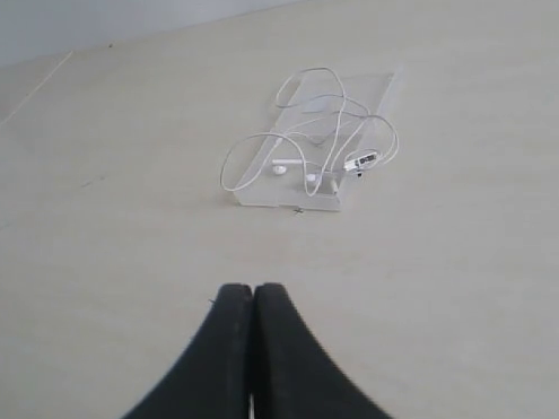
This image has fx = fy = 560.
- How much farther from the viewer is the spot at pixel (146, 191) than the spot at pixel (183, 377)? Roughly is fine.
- 52 centimetres.
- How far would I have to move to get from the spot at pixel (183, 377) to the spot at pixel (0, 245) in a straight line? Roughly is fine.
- About 65 centimetres, straight-line.
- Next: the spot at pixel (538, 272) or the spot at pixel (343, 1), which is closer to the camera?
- That would be the spot at pixel (538, 272).
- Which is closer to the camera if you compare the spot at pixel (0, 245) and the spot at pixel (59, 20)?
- The spot at pixel (0, 245) is closer.
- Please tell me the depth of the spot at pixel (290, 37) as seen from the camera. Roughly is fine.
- Around 71 centimetres.
